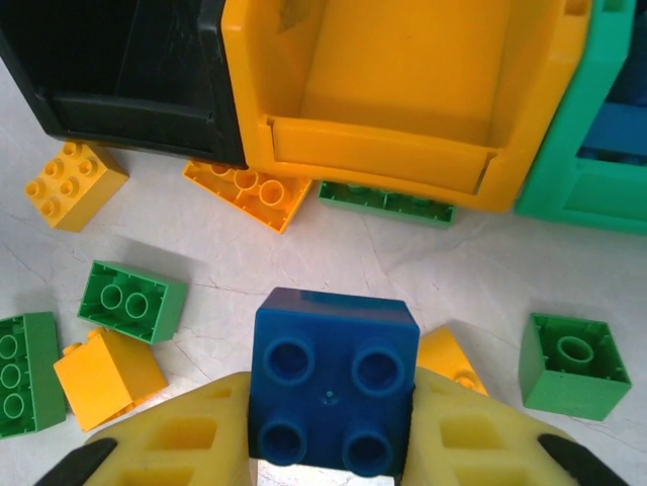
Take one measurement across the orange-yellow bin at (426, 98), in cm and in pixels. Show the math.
Actual size ≈ 12.0 cm
Edges: (237, 105), (557, 105)
Apparent size = 557 − 237 = 320 px
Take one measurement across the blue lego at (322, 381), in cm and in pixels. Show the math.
Actual size ≈ 3.1 cm
Edges: (251, 374), (411, 391)
Apparent size = √((411 − 251)² + (391 − 374)²) = 161 px
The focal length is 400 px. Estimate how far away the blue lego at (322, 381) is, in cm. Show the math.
Depth = focal length × actual size / apparent size = 400 × 3.1 / 161 = 7.7 cm
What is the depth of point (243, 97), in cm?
16.4
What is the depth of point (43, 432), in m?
0.233
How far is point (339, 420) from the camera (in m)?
0.077
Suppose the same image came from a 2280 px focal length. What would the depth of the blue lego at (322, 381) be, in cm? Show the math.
Depth = focal length × actual size / apparent size = 2280 × 3.1 / 161 = 43.9 cm
